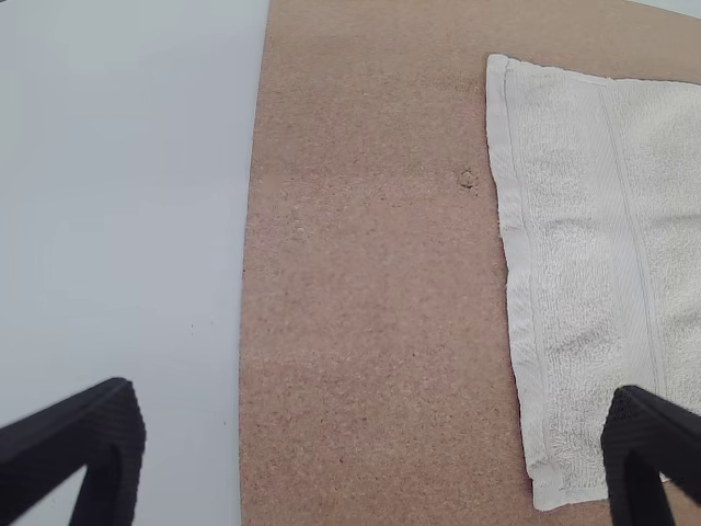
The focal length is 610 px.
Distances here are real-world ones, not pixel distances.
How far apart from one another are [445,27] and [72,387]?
0.33 meters

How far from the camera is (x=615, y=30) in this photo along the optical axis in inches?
15.73

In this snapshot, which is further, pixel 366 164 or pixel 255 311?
pixel 366 164

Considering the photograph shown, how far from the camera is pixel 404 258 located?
1.024 feet

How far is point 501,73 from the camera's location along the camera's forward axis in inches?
14.40

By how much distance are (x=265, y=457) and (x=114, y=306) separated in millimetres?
114

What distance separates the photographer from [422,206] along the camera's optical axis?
32.4 cm

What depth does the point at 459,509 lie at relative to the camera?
26.4cm

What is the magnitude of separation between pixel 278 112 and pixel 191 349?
14.9 centimetres

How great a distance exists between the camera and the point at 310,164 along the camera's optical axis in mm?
331

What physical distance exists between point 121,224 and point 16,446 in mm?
275

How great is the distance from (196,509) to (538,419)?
172 millimetres

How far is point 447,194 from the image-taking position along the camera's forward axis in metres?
0.33

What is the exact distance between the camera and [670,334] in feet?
0.99

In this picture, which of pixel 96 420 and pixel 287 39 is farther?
pixel 287 39

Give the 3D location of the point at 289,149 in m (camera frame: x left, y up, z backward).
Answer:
(0.050, 0.070, -0.335)

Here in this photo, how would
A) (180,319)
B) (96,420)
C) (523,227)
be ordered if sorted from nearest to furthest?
(96,420)
(180,319)
(523,227)

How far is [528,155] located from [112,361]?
261 millimetres

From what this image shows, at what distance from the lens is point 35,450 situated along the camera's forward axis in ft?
0.20

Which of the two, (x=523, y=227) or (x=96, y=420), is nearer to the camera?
(x=96, y=420)

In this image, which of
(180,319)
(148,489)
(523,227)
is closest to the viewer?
(148,489)

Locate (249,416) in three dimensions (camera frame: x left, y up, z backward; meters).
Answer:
(0.061, -0.068, -0.275)

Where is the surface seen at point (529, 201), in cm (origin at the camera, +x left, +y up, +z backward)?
(-8.6, 4.1, -33.0)
